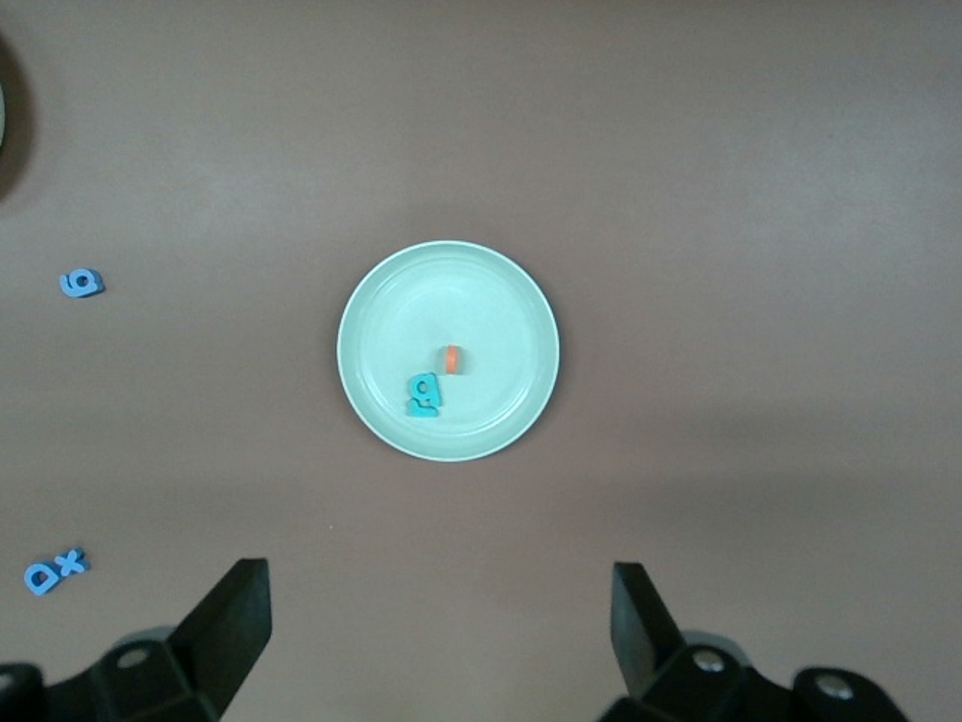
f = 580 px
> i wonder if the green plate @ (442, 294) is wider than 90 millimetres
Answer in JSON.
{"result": true}
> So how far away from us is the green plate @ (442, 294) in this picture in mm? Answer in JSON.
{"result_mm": 531}
